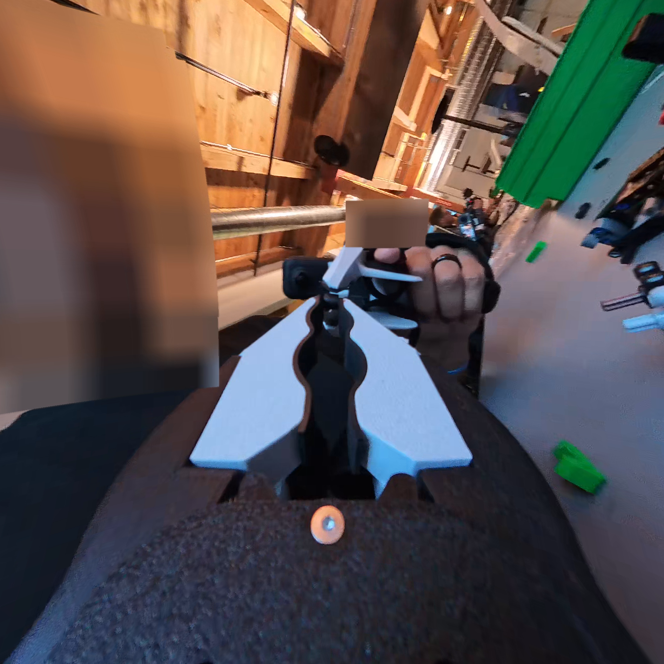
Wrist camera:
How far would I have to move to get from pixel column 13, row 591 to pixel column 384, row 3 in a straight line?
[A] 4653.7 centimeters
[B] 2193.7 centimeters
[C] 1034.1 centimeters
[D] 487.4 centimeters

[D]

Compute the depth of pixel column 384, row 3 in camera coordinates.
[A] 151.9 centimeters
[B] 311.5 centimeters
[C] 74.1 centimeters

[B]

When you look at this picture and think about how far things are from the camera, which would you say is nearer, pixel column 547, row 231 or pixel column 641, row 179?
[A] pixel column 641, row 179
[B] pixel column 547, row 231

[A]

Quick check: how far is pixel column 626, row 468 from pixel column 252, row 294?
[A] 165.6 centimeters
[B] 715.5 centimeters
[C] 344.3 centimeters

[C]

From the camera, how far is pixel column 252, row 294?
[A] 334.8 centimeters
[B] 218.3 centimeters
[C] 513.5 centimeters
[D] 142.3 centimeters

[A]

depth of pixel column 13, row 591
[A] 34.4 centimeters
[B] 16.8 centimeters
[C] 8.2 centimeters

[B]

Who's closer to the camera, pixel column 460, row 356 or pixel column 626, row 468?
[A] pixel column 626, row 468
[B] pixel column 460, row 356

[A]

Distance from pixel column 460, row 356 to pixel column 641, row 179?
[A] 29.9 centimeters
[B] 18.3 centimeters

[B]

